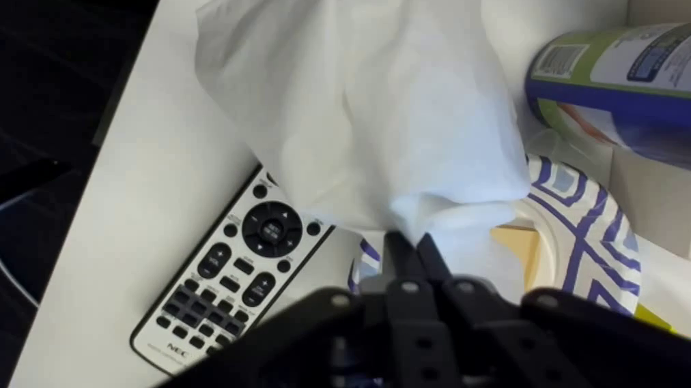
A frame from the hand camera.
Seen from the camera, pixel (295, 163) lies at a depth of 15.9 centimetres.
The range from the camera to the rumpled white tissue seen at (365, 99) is 15.5 centimetres.
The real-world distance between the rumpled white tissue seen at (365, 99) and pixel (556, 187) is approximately 13.9 centimetres.
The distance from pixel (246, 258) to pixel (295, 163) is 10.6 centimetres.
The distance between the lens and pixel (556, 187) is 25.1 centimetres.
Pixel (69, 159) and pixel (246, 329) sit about 85.0 centimetres from each other.
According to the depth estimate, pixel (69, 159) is 94.6 centimetres from the camera.
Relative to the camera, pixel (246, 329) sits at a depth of 26.0 centimetres.
